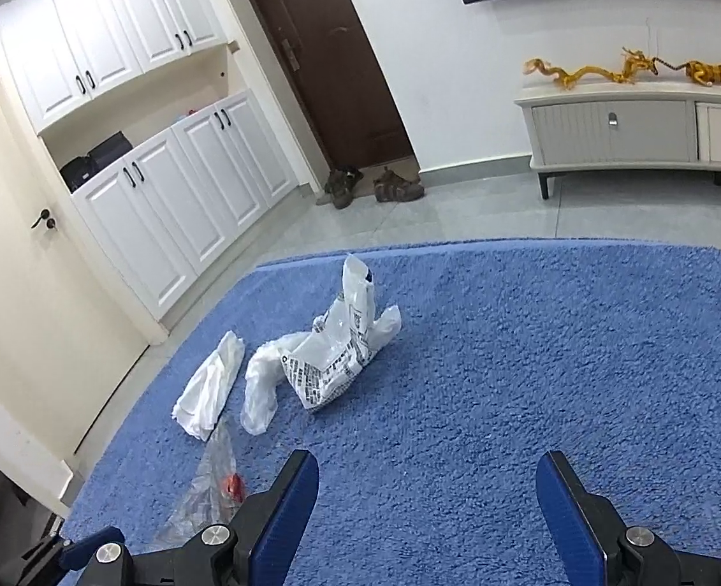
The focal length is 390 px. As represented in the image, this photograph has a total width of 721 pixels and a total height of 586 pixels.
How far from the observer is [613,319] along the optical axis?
216mm

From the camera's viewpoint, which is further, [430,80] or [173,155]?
[173,155]

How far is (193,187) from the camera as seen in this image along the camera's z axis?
2.11m

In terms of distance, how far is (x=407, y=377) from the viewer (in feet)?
0.85

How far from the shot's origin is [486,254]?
333mm

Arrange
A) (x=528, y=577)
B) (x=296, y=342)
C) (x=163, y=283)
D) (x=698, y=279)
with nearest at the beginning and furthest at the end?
(x=528, y=577)
(x=698, y=279)
(x=296, y=342)
(x=163, y=283)

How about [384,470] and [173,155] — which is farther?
[173,155]

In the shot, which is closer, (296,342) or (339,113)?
(296,342)

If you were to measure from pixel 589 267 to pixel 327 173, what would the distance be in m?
2.75

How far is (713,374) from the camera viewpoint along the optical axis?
149 millimetres

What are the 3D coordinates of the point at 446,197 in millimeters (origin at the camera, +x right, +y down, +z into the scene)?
(376, -442, 1726)

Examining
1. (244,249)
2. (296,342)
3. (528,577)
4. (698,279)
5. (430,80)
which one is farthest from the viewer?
(244,249)

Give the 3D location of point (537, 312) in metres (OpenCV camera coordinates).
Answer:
(0.122, 0.011, 0.252)

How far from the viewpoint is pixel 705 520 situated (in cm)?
9.8

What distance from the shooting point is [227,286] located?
6.778 feet

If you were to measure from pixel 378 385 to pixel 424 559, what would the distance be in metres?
0.13

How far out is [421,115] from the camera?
1.70 m

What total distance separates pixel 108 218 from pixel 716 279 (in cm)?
217.2

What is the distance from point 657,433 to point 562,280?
5.67 inches

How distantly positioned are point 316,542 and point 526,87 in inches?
63.01

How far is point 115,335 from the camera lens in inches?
71.65

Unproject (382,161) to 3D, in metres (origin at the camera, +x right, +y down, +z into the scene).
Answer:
(0.127, -0.907, 2.604)

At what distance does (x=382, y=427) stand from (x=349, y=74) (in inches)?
100.78
